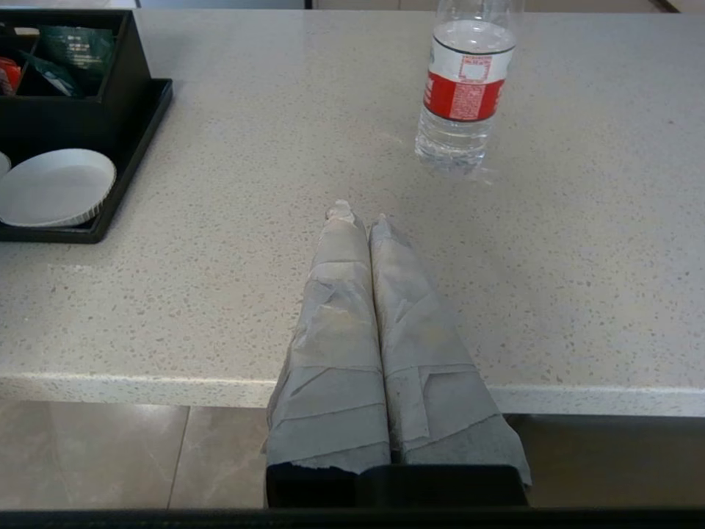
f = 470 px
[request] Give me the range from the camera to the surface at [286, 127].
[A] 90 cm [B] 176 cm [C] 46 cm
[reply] C
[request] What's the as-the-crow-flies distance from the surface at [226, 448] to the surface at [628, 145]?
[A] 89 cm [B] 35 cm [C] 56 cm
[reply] A
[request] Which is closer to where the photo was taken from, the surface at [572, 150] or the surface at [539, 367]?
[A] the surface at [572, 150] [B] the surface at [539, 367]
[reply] B
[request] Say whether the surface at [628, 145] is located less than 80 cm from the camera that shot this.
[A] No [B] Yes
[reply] B
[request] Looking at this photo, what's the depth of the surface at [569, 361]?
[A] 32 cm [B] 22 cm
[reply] A
